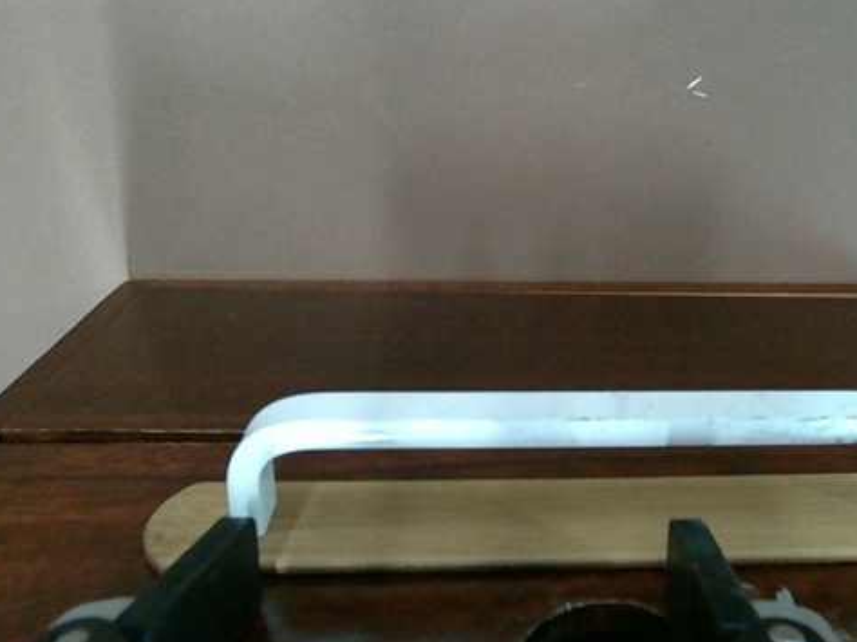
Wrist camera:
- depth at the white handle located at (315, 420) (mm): 151
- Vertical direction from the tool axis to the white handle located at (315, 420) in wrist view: up
